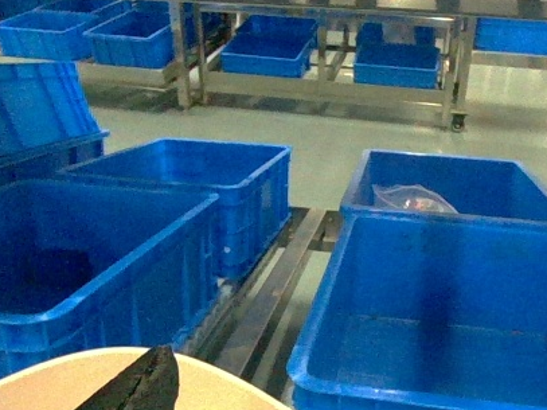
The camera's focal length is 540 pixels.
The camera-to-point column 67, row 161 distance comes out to 46.3 inches.
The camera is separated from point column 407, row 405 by 13.6 inches.
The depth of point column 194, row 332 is 29.6 inches.
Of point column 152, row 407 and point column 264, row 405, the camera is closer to point column 152, row 407.
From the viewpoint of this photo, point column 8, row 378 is 11.0 inches away.
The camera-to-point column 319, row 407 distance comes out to 14.4 inches.
